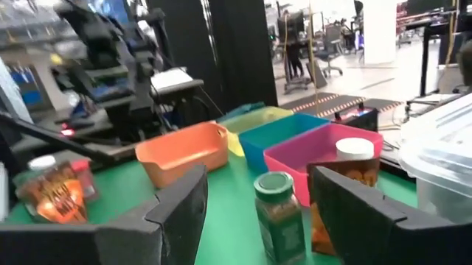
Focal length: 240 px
Question: Is the brown packet at (359, 170) less than 10 cm from the gripper's fingertips? Yes or no?
Answer: No

Question: Looking at this frame, how far are the fingertips from the dark green jar at (277, 205)? Tell me briefly.
Answer: I'd put it at 16.8 cm.

